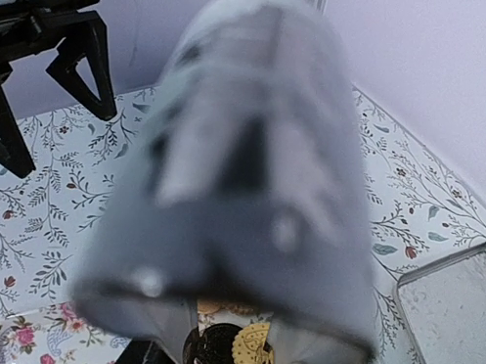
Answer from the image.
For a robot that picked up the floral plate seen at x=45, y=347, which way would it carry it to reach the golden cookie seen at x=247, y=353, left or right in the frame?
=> right
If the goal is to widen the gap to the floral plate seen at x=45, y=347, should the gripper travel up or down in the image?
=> up
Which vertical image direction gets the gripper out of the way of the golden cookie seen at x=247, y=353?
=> up
